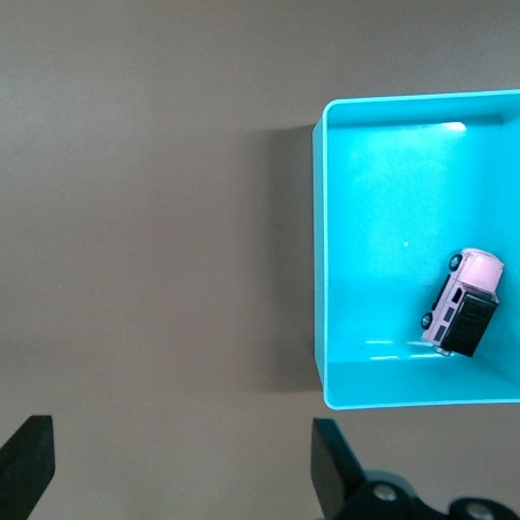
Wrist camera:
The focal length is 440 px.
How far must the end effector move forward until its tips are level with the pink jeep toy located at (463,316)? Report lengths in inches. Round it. 13
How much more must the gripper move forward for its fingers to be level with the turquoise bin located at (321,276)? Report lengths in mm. 321
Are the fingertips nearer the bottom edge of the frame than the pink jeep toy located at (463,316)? yes
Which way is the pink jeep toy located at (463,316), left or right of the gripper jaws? right
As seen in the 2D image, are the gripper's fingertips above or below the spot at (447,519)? above
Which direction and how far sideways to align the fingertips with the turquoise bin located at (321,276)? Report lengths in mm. right: 129
